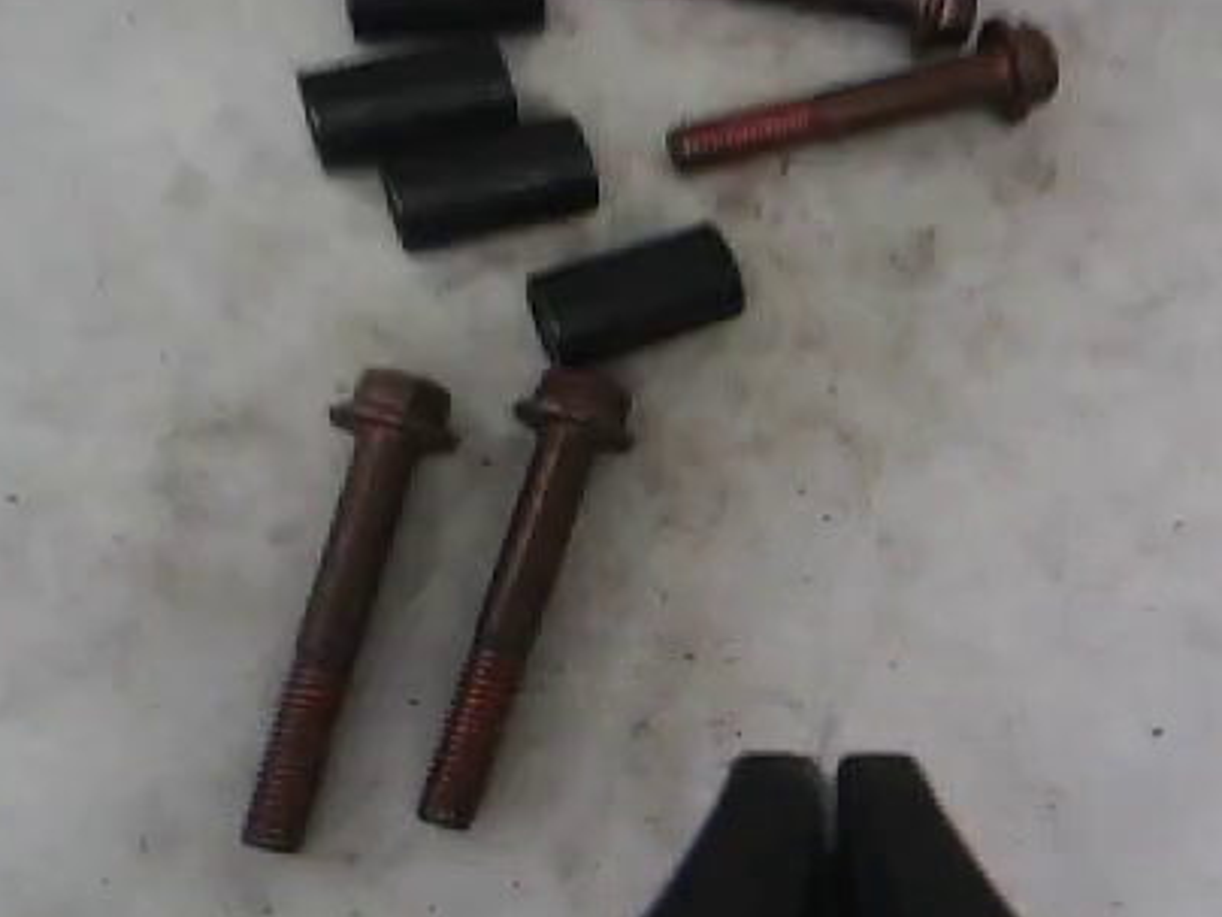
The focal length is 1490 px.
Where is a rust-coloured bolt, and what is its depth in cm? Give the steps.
Position in the image: (397, 416)
Edge pixels: (310, 815), (404, 374)
Size in the image = √((404 - 310)² + (815 - 374)²) = 451 px
Actual size ≈ 6.7 cm
Distance = focal length · actual size / size in the image = 1490 · 6.7 / 451 = 22.1 cm
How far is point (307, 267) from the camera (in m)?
0.25
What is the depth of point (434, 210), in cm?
24.3
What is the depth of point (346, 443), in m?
0.24
